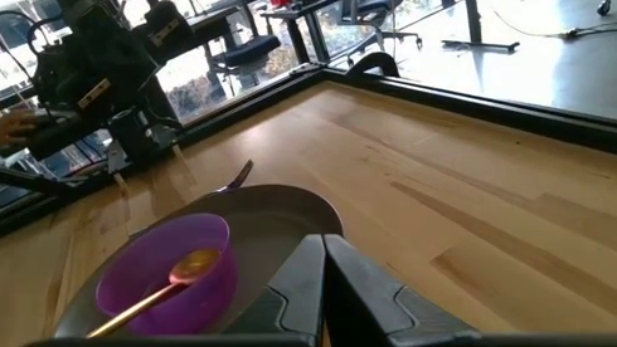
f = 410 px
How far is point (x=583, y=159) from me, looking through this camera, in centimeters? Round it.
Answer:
36 cm
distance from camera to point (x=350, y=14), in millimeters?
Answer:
3373 mm
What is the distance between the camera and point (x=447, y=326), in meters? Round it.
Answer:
0.06 m
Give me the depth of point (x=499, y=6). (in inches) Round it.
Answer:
137 in
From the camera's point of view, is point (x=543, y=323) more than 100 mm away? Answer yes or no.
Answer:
yes
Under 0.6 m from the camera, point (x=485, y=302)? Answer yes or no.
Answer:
yes
